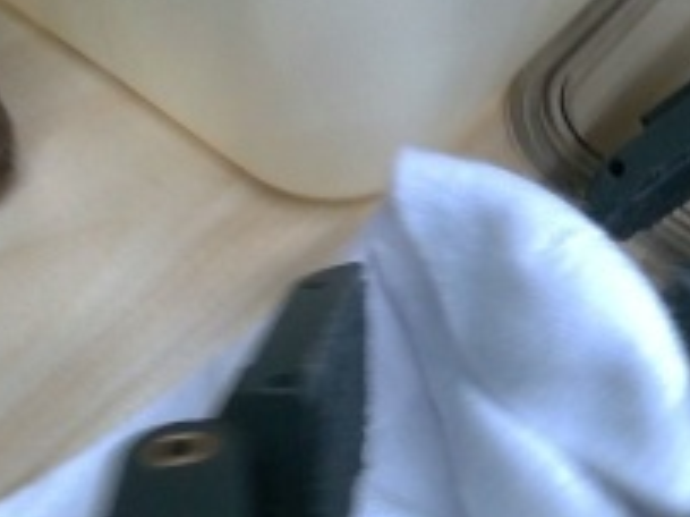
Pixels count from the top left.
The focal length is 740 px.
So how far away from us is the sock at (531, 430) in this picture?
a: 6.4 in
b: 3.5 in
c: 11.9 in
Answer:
b
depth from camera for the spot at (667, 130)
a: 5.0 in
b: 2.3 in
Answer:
a
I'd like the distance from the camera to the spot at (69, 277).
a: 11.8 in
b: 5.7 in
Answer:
b
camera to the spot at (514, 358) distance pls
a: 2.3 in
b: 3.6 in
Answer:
b
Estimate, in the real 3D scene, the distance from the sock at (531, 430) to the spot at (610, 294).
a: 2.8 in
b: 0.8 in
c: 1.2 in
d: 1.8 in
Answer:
b
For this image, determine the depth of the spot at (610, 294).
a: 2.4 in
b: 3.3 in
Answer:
b
